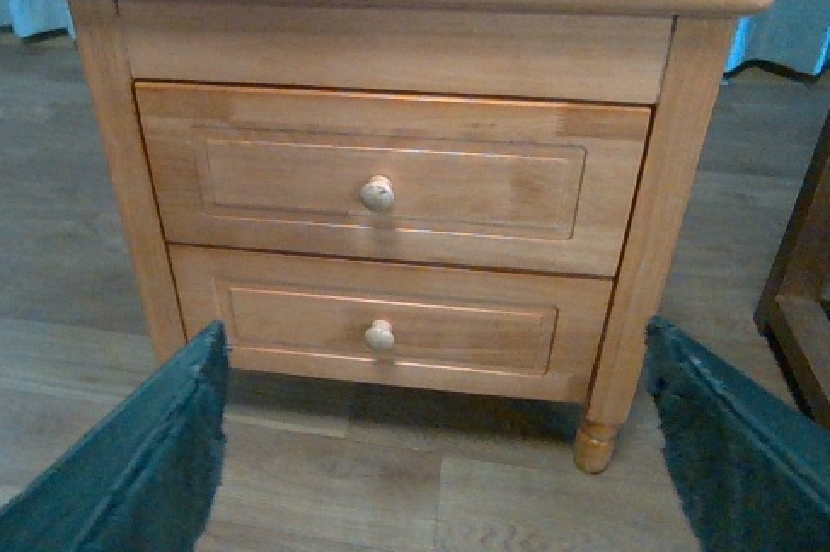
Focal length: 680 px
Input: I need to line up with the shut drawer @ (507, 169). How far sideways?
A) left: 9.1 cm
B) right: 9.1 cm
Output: B)
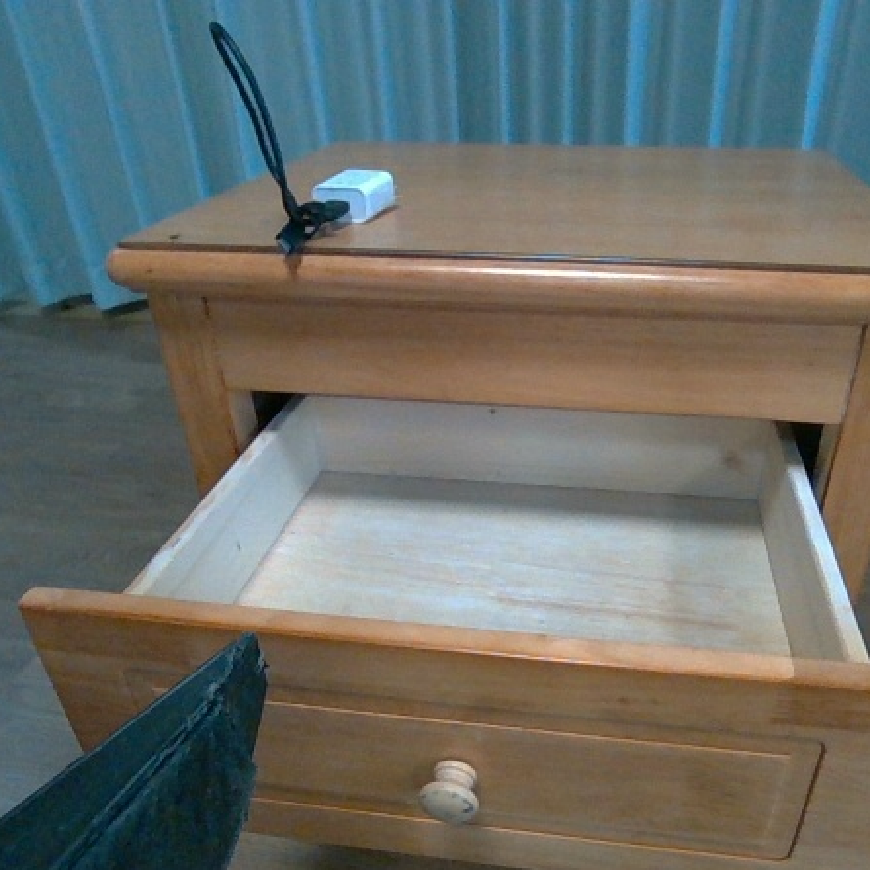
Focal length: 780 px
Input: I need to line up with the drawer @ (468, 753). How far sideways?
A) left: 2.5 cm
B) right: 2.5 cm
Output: A)
